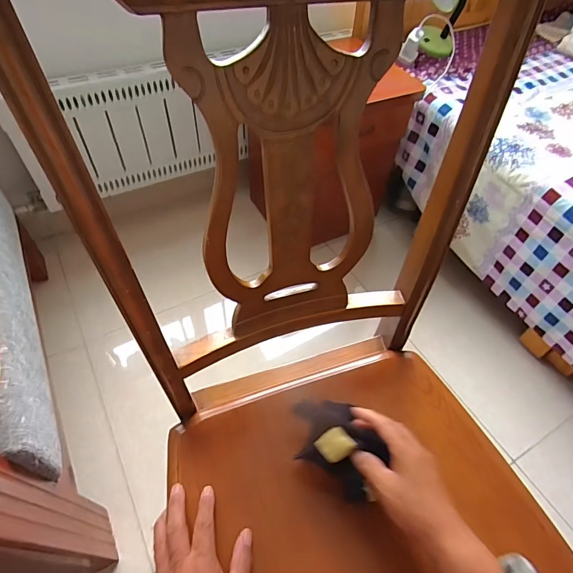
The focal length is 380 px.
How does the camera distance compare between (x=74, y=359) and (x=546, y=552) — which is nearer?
(x=546, y=552)

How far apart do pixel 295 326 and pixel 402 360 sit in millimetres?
175

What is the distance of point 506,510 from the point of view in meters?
0.452

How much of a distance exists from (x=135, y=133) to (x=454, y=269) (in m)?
1.019

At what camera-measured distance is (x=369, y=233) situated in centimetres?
44.4

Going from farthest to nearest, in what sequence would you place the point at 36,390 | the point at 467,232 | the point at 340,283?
1. the point at 467,232
2. the point at 36,390
3. the point at 340,283

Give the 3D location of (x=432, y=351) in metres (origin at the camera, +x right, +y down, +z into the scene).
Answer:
(0.411, 0.184, 1.085)

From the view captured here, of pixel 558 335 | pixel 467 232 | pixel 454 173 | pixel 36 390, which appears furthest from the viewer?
pixel 467 232

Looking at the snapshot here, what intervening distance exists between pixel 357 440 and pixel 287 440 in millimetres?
102

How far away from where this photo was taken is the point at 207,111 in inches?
12.28

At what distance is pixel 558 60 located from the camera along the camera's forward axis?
1232mm

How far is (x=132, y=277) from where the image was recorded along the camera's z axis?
34.7cm

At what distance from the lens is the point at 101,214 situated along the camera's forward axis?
301 millimetres

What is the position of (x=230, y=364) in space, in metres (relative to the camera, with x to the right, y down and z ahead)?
(-0.153, 0.212, 1.045)

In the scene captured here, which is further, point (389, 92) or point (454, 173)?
point (389, 92)

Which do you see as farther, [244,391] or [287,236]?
[244,391]

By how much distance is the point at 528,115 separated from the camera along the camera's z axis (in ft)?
3.304

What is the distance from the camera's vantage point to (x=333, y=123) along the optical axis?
35.8cm

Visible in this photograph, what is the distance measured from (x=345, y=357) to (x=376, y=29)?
42.6 centimetres

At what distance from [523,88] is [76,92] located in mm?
1218

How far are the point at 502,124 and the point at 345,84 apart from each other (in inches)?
33.61

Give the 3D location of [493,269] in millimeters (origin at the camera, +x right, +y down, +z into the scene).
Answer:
(568, -46, 1054)

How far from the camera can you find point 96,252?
314 millimetres
